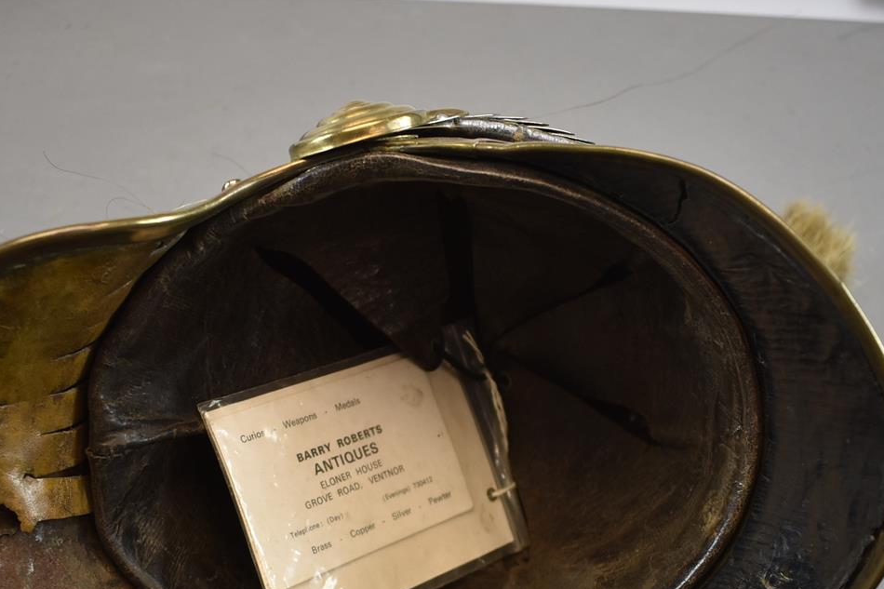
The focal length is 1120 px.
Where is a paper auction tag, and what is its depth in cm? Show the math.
Pixel: (356, 490)
Edge pixels: (243, 520), (487, 454)
Apparent span = √((487 - 243)² + (520 - 454)²) = 253 px
True span ≈ 8.9 cm
Distance = focal length · true span / apparent span = 1120 · 8.9 / 253 = 39.4 cm
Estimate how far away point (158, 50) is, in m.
0.516
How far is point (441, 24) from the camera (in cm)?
53.4
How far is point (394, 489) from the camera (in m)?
0.401
